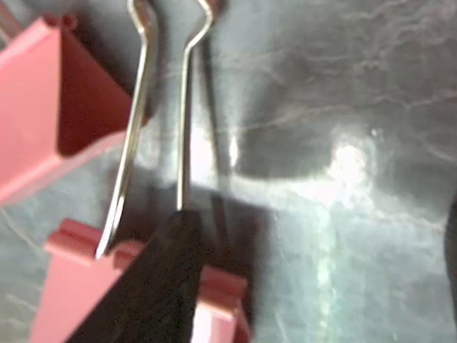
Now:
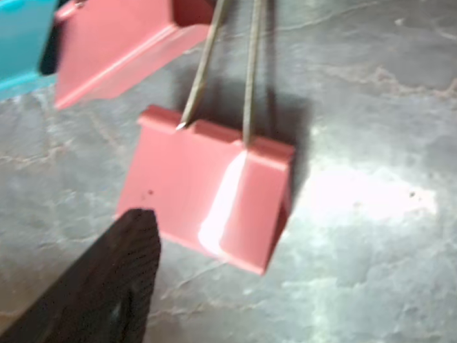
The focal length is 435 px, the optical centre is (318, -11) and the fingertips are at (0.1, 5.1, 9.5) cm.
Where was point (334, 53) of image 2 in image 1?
[291, 164]
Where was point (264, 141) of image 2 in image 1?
[211, 270]
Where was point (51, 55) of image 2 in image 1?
out of view
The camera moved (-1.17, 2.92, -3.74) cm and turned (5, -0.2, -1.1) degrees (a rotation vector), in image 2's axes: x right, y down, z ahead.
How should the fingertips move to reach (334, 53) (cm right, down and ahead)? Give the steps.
Same point in image 1: (291, 164)
Lens distortion: small
With the camera's turn undone = (291, 164) rotated by (-5, 0.2, 1.1) degrees = (288, 209)
Shift in y = 209 - 53 = 156 px
Pixels from centre = 209 - (-11) = 220 px
Depth = (focal length * move down - pixels from centre * move ahead) / shift = (435 * 2.92 - 220 * (-3.74)) / 156 = (1270.2 - (-822.8)) / 156 = 2093 / 156 = 13.4 cm
Right of the camera ~ 0.5 cm
Down from the camera ~ 1.8 cm
From the fingertips = (right, down, depth) - fingertips = (0.5, 1.8, 13.4) - (0.1, 5.1, 9.5) = (0.4, -3.3, 3.9) cm
Between the fingers? no
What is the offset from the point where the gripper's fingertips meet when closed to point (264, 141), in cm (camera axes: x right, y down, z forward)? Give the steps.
Same point in image 1: (211, 270)
Lens distortion: small
With the camera's turn undone = (211, 270) rotated by (-5, 0.2, 1.1) degrees = (200, 325)
Shift in y = 325 - 141 = 184 px
Pixels from centre = 325 - (-11) = 336 px
Depth = (focal length * move down - pixels from centre * move ahead) / shift = (435 * 2.92 - 336 * (-3.74)) / 184 = (1270.2 - (-1256.64)) / 184 = 2526.84 / 184 = 13.7 cm
Right of the camera ~ -1.7 cm
Down from the camera ~ 4.5 cm
From the fingertips = (right, down, depth) - fingertips = (-1.7, 4.5, 13.7) - (0.1, 5.1, 9.5) = (-1.8, -0.6, 4.2) cm
Between the fingers? no
